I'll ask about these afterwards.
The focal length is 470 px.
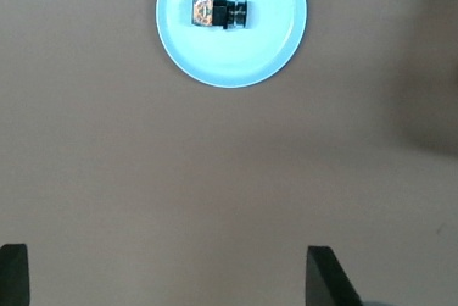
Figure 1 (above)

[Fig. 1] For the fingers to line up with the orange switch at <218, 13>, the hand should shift 1.4 in right.
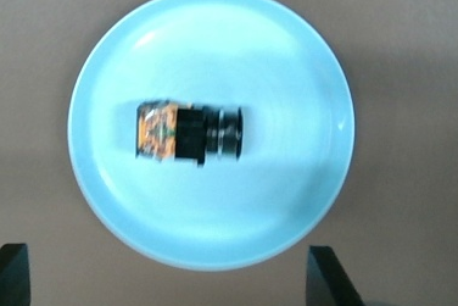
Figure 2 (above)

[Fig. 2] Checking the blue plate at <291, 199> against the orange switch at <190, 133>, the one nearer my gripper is the orange switch.
